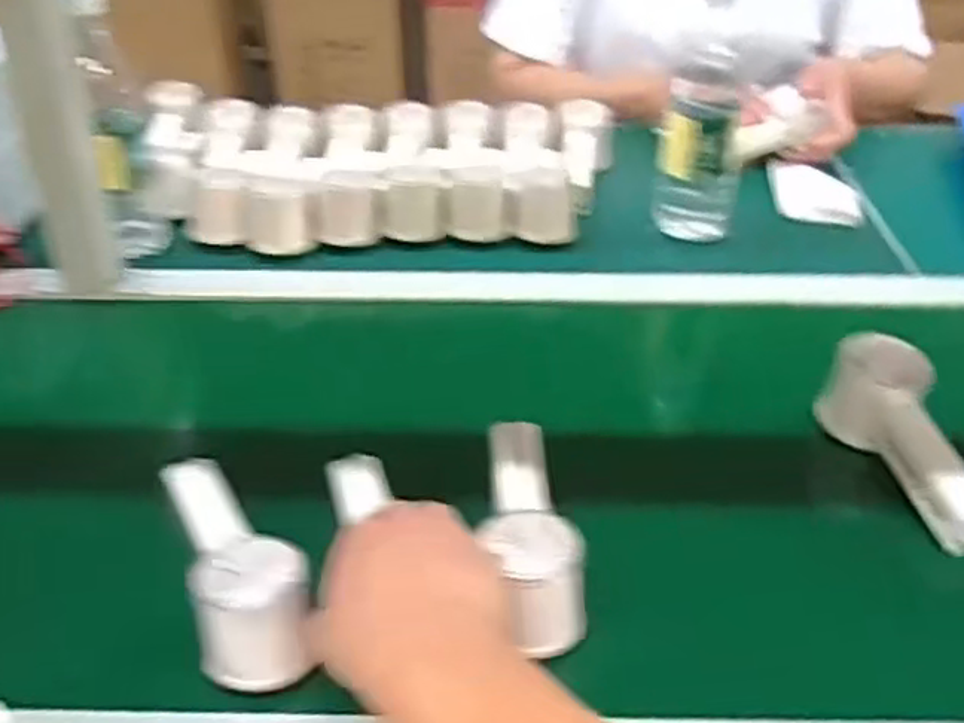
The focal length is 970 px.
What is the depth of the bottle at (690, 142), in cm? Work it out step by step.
Endpoints: (709, 44), (690, 242)
Real size ≈ 17.6 cm
Size in the image = √((709 - 690)² + (242 - 44)²) = 199 px
Depth = focal length × real size / size in the image = 970 × 17.6 / 199 = 85.8 cm
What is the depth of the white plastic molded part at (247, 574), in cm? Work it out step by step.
Endpoints: (212, 459), (261, 692)
Real size ≈ 13.0 cm
Size in the image = √((261 - 212)² + (692 - 459)²) = 238 px
Depth = focal length × real size / size in the image = 970 × 13.0 / 238 = 53.0 cm
